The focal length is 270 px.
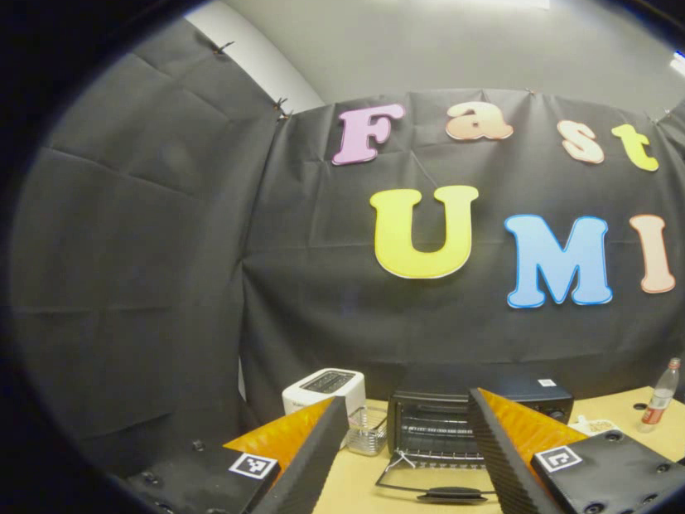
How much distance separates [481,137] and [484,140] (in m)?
0.023

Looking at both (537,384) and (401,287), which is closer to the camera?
(537,384)

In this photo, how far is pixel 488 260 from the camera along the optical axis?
70.2 centimetres

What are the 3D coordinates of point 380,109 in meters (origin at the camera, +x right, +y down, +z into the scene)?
(0.138, -0.812, 1.086)

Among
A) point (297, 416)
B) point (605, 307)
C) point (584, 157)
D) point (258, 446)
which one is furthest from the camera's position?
point (584, 157)

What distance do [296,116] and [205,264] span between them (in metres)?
1.064

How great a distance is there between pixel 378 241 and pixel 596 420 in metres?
0.918

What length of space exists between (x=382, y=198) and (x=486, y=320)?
568 mm

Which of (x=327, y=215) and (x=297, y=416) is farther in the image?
(x=327, y=215)

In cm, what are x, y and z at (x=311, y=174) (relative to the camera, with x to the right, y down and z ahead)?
(-14.7, -39.8, 108.5)

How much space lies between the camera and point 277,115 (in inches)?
52.01

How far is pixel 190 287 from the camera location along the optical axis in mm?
773

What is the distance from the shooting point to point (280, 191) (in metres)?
1.073

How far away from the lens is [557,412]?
26.8cm

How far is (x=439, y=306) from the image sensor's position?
2.396 feet

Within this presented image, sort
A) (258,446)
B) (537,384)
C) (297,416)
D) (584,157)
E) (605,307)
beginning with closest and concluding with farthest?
(258,446) → (297,416) → (537,384) → (605,307) → (584,157)

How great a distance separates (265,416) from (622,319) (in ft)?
4.541

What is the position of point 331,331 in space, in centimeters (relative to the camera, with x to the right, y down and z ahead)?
(-4.2, 27.5, 84.4)

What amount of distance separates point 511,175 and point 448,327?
62.4 cm

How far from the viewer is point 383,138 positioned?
1007mm

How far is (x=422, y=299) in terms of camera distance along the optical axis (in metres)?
0.756

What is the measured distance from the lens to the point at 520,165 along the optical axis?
728 mm

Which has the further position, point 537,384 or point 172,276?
point 172,276
